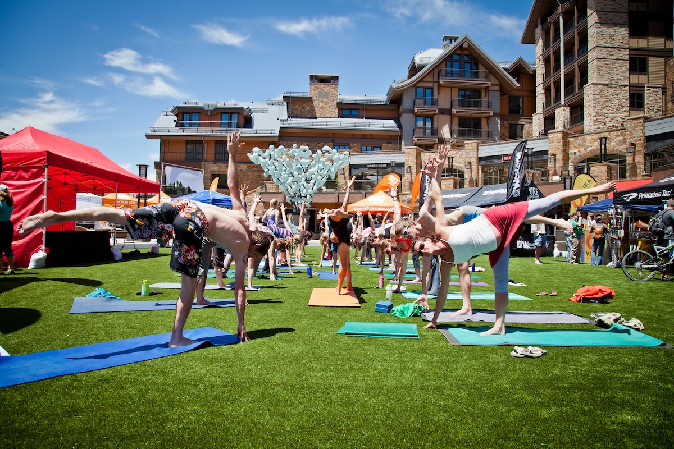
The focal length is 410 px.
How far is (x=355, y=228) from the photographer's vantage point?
1555 centimetres

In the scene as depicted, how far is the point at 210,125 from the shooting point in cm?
4547

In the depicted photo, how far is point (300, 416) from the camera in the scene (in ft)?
9.85

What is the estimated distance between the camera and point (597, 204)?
19281 millimetres

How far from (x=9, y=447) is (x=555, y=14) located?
50.8m

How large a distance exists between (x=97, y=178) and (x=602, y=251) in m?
20.6

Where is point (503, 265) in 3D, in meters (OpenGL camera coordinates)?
(2.12, -0.52, -5.26)

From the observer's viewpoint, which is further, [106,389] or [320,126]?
[320,126]

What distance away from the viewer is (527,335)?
5266 millimetres

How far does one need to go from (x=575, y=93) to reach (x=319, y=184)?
28265 mm

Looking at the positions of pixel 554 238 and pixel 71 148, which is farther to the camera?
pixel 554 238

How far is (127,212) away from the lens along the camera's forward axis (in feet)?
14.2

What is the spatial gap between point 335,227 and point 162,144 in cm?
4194

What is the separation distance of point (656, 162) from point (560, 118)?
1377 centimetres

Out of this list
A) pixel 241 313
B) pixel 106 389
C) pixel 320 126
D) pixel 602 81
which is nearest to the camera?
pixel 106 389

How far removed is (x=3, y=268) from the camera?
406 inches

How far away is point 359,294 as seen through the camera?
891 cm

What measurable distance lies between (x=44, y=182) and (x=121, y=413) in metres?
11.8

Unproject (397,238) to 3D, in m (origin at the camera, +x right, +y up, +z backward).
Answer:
(1.14, -0.27, -7.70)

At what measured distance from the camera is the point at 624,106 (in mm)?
35438

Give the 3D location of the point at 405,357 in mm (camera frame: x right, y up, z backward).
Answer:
(735, -1418, -4414)

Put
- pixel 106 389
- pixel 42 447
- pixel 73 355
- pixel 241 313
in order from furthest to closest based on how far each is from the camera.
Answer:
pixel 241 313
pixel 73 355
pixel 106 389
pixel 42 447

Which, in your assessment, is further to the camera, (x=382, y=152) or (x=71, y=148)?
(x=382, y=152)
